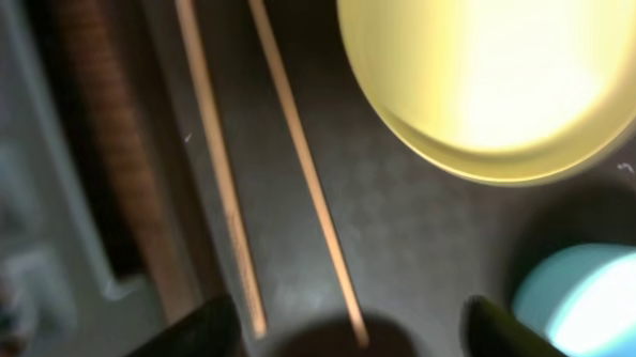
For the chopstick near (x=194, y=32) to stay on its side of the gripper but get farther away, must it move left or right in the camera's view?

left

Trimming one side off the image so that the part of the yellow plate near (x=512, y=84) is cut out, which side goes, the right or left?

right

